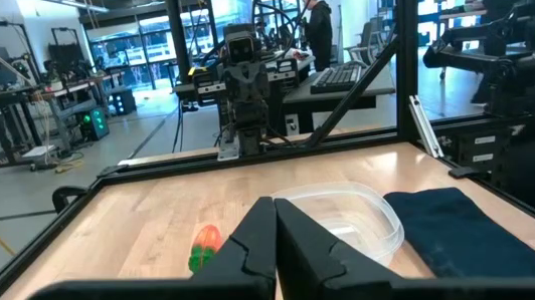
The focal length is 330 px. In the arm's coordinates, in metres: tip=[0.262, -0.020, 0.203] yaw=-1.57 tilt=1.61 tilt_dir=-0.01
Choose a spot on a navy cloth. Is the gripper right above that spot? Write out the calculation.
Navy cloth: pixel (464, 246)
Where the gripper would land: below the picture
Gap right in the picture ≈ 0.216 m
Gap up in the picture ≈ 0.230 m
Picture right, in the arm's axes = (cos(yaw), sin(yaw)) = (cos(-1.57), sin(-1.57)) = (0.001, -1.000)
Picture up, in the arm's axes = (-sin(yaw), cos(yaw)) = (1.000, 0.001)
Move = gap right · picture right + gap up · picture up = 0.216 · (0.001, -1.000) + 0.230 · (1.000, 0.001) = (0.230, -0.216) m
Goal = tip + move = (0.262, -0.020) + (0.230, -0.216) = (0.492, -0.236) m
Length of the move = √(0.230² + (-0.216)²) = 0.316 m
Lined up (within 0.02 m)? 0.316 ≥ 0.02, so no
